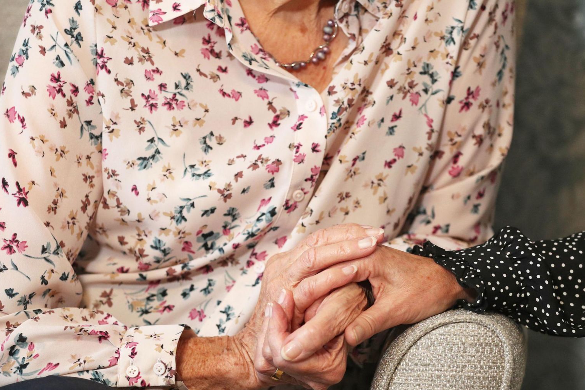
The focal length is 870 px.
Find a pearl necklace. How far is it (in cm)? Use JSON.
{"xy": [317, 51], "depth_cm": 95.8}
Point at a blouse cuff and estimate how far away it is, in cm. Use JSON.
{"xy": [150, 355], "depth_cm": 80.9}
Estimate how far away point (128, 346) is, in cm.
81.5
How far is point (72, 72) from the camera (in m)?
0.843
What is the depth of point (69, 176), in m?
0.859
